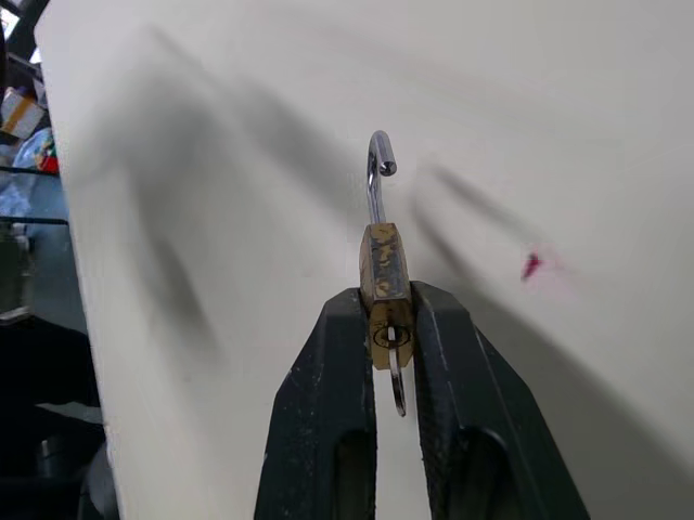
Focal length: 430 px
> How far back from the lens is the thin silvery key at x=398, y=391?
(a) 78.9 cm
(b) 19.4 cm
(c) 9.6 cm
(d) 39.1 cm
c
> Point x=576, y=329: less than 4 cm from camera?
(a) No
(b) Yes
a
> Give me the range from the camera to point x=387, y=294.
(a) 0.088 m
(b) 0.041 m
a
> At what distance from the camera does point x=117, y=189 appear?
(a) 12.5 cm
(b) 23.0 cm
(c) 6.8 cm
b
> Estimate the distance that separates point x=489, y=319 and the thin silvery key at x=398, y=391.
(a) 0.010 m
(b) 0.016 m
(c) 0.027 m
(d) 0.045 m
c
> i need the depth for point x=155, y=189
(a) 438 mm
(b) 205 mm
b
